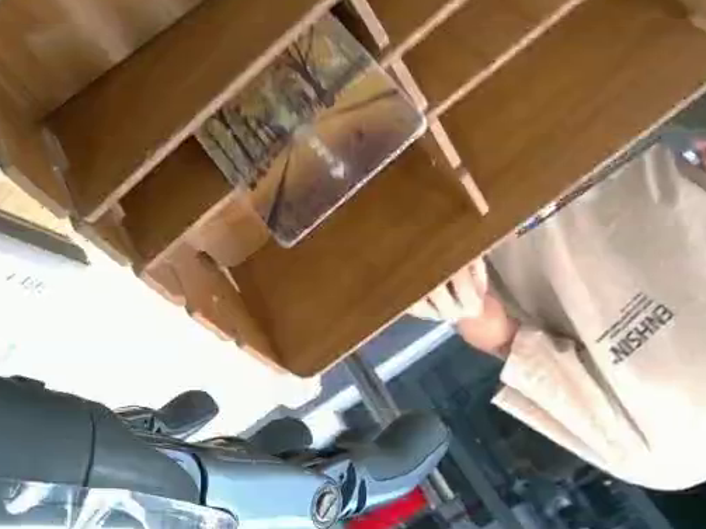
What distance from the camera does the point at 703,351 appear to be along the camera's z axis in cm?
75.5

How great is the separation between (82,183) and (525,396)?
71.9 centimetres

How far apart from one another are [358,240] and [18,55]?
135 mm

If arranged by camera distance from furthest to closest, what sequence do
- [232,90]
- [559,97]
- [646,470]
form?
[646,470]
[559,97]
[232,90]

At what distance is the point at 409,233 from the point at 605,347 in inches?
24.86

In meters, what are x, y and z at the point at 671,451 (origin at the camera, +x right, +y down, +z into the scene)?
(0.371, 0.220, 0.753)

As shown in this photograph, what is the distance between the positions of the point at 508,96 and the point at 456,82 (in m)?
0.055

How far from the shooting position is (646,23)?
0.229 m

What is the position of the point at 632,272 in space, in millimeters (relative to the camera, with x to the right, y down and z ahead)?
(344, 11, 798)

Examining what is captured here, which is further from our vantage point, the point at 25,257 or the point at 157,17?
the point at 25,257

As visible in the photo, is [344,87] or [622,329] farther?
[622,329]

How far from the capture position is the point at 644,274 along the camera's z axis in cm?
79.3

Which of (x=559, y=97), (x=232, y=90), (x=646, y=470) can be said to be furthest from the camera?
(x=646, y=470)

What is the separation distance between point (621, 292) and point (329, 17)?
0.717m

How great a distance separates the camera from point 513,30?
193mm

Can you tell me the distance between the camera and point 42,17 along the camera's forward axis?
16.8 cm

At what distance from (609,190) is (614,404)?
27.7cm

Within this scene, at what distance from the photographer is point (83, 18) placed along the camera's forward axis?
6.83 inches

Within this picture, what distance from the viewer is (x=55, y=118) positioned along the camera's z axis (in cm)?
19.1

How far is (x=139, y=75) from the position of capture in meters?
0.181

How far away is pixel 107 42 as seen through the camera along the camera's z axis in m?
0.182

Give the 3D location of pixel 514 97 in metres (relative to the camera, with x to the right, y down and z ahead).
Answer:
(0.060, -0.063, 0.239)

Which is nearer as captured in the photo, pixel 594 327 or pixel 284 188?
pixel 284 188
